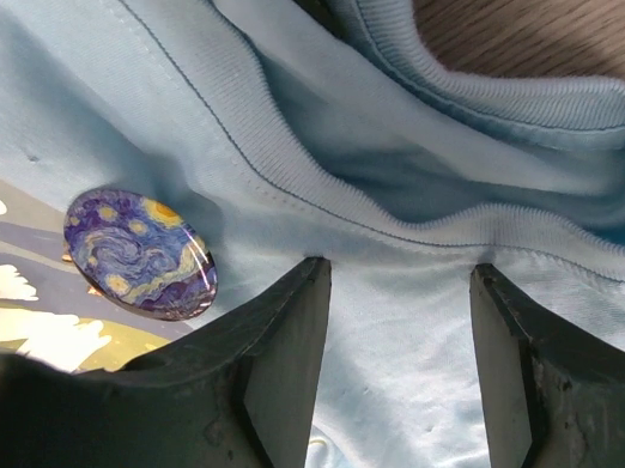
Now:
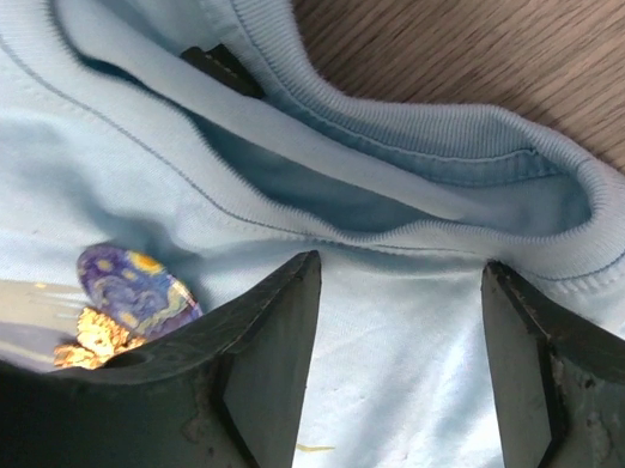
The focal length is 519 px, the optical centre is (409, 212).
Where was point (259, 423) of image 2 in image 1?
on the gripper
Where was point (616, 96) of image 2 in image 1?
out of view
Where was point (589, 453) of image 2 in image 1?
on the gripper
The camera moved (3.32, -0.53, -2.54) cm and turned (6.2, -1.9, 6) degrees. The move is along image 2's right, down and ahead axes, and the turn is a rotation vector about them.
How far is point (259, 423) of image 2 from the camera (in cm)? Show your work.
Match in image 1: it moves with the camera, so can't triangulate
Depth ≈ 9.1 cm
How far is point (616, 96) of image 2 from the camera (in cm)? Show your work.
Match in image 1: out of view, so can't triangulate
Depth ≈ 12.4 cm
